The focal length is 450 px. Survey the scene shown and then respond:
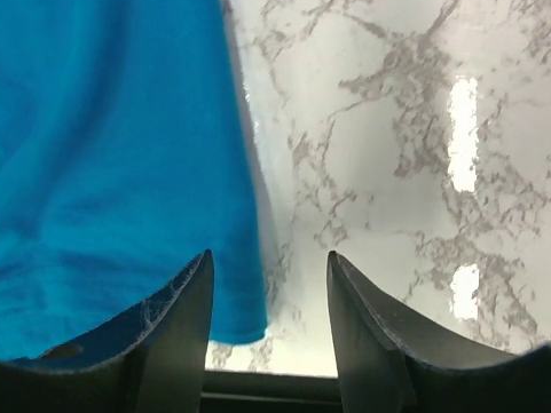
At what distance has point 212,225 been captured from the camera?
0.554 feet

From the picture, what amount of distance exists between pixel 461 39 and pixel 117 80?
118 mm

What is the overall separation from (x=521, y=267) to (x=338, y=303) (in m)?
0.07

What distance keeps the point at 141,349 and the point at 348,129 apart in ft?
0.33

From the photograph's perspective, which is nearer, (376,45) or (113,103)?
(376,45)

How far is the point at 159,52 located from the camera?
0.16m

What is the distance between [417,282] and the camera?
0.16 m

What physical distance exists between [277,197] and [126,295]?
79mm

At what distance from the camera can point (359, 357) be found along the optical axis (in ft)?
0.30

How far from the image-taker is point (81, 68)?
0.531ft

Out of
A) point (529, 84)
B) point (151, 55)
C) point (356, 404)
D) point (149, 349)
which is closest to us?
point (149, 349)

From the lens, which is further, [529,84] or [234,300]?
[234,300]

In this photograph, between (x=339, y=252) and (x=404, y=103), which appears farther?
(x=339, y=252)

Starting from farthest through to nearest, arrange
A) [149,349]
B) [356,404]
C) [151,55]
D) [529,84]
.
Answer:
[151,55], [529,84], [356,404], [149,349]

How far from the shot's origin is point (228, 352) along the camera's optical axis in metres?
0.19

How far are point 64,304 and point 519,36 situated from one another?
20.1 cm

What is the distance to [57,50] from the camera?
0.16 metres

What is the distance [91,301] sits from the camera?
193 mm

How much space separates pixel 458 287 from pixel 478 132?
0.05m

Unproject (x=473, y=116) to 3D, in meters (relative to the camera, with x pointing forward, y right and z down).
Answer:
(0.139, 0.062, -0.028)

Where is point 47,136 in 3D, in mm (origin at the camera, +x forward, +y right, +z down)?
(174, -89, -27)

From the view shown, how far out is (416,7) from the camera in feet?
0.44

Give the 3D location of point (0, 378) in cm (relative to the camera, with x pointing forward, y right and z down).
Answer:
(3.9, -2.4, 1.5)
